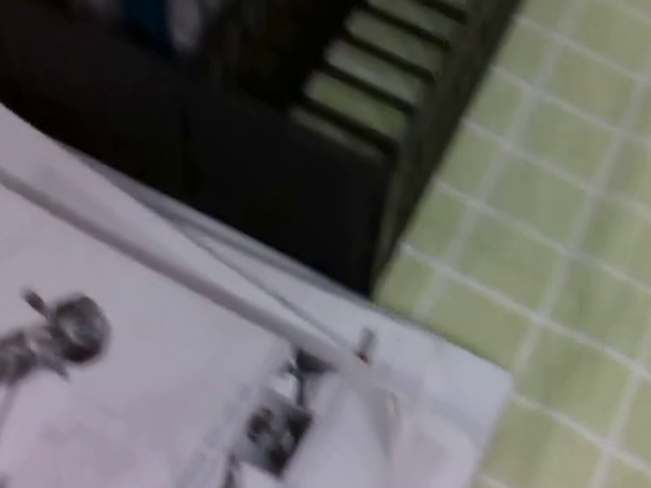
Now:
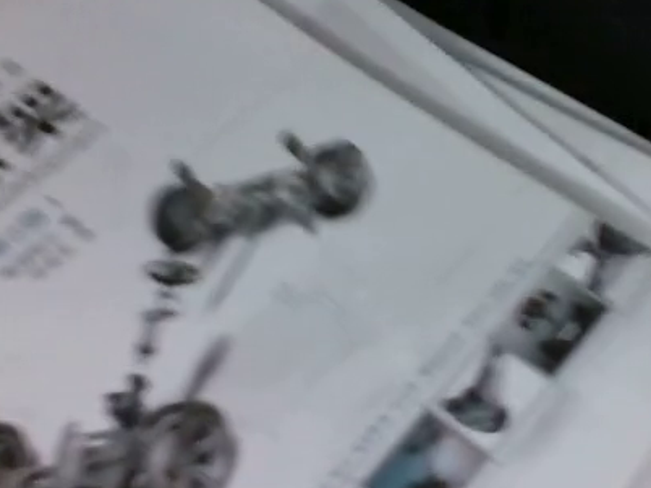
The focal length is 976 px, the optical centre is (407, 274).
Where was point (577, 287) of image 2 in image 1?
[287, 403]
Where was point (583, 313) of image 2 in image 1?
[295, 424]
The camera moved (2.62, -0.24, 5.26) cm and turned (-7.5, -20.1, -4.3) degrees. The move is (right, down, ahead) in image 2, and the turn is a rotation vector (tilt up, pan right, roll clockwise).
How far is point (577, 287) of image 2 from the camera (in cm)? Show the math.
Match in image 1: (287, 403)
Lens distortion: small
Without the rotation = (287, 403) rotated by (7.5, 20.1, 4.3) degrees = (629, 278)
Shift in x = 629 - 577 = 52 px
Pixels from centre = 629 - 407 = 222 px
Depth = (focal length × move right - pixels from centre × move ahead) / shift = (976 × 2.62 - 222 × 5.26) / 52 = (2557.12 - 1167.72) / 52 = 1389.4 / 52 = 26.7 cm
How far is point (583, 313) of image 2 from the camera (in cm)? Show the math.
Match in image 1: (295, 424)
Lens distortion: small
Without the rotation = (295, 424) rotated by (7.5, 20.1, 4.3) degrees = (635, 300)
Shift in x = 635 - 583 = 52 px
Pixels from centre = 635 - 407 = 228 px
Depth = (focal length × move right - pixels from centre × move ahead) / shift = (976 × 2.62 - 228 × 5.26) / 52 = (2557.12 - 1199.28) / 52 = 1357.84 / 52 = 26.1 cm
